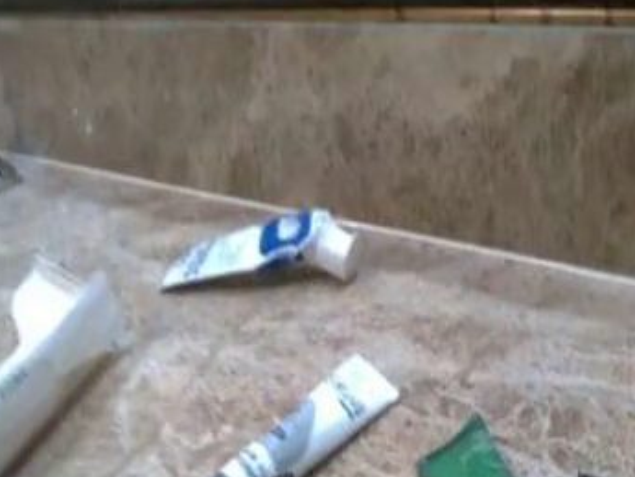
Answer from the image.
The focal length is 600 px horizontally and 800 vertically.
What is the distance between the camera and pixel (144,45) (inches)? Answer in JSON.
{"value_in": 24.1}

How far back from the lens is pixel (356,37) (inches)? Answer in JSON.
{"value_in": 18.1}

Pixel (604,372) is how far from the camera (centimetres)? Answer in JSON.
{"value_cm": 30.9}

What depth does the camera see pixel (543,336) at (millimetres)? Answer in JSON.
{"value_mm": 345}

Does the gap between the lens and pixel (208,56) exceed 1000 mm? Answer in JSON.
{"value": false}

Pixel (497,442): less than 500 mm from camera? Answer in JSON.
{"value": true}

